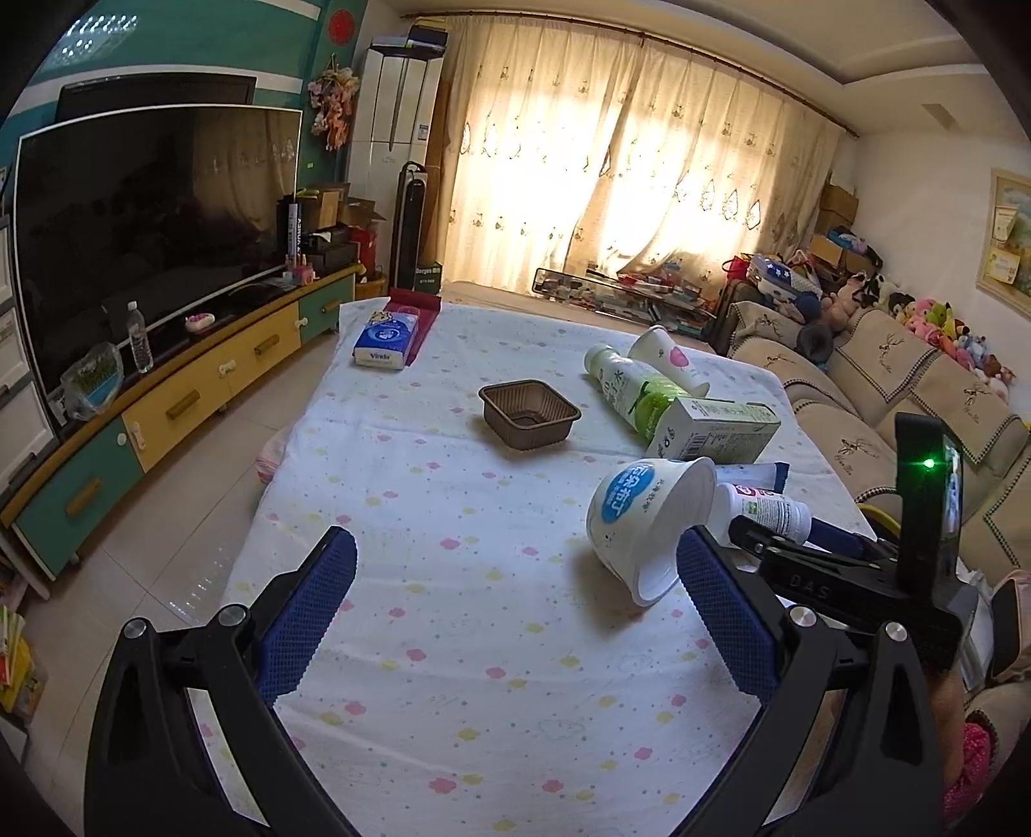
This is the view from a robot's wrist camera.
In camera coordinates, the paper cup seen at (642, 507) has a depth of 19.4 cm.
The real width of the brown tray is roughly 7.8 cm.
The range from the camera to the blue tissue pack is 37.8 cm.
